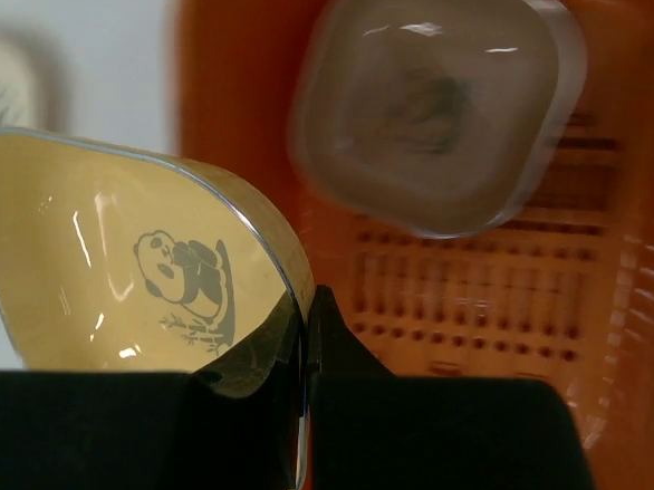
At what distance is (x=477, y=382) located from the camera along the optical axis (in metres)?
0.034

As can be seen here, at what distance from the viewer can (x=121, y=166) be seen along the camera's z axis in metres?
0.160

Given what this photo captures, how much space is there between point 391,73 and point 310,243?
0.145m

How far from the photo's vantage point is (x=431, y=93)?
11.21 inches

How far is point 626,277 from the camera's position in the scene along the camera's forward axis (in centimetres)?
30.8

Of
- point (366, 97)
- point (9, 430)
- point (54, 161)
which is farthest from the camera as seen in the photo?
point (366, 97)

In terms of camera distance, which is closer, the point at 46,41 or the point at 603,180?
the point at 603,180

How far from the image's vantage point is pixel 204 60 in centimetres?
21.2

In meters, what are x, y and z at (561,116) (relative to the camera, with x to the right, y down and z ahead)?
(0.134, -0.073, 0.247)

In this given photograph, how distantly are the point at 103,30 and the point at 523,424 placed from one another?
0.468 meters

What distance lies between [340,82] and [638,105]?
0.648 feet

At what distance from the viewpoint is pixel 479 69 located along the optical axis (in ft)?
0.892

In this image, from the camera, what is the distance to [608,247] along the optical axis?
308mm

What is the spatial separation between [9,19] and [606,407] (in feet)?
2.043

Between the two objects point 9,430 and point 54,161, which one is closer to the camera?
point 9,430

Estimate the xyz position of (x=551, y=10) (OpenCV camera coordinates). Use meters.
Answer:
(0.133, -0.139, 0.255)

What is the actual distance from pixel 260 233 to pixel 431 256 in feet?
0.801

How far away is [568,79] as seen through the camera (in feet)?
0.793

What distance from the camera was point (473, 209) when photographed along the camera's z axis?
27.3 cm

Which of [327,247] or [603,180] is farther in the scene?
[327,247]

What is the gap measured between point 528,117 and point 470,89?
0.041 metres

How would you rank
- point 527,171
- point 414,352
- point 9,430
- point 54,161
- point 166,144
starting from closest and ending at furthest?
point 9,430 → point 54,161 → point 527,171 → point 414,352 → point 166,144

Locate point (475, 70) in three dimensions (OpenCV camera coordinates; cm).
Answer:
(9.4, -11.0, 27.3)
